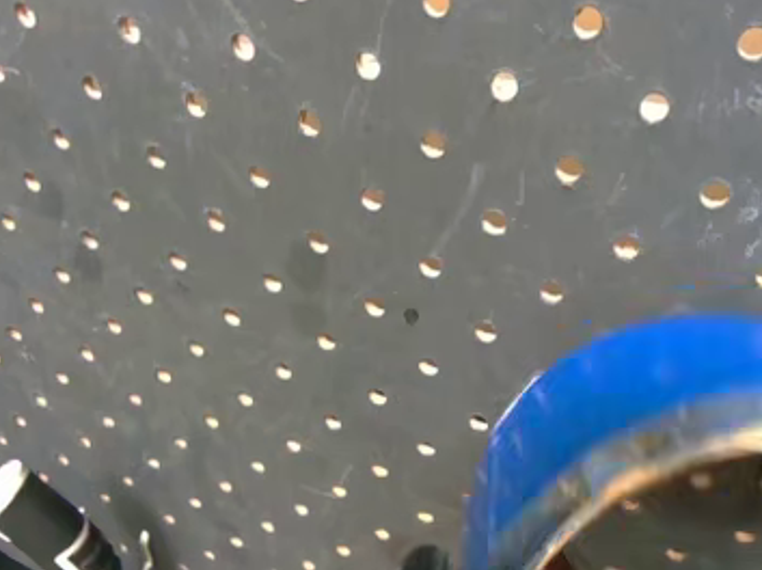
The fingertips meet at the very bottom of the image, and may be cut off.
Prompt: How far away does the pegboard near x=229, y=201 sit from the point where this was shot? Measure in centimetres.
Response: 17.0 cm

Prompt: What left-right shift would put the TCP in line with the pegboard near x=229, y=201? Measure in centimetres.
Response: 6.3 cm to the left

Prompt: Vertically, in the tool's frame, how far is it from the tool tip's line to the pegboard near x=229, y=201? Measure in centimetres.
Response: 2.2 cm up

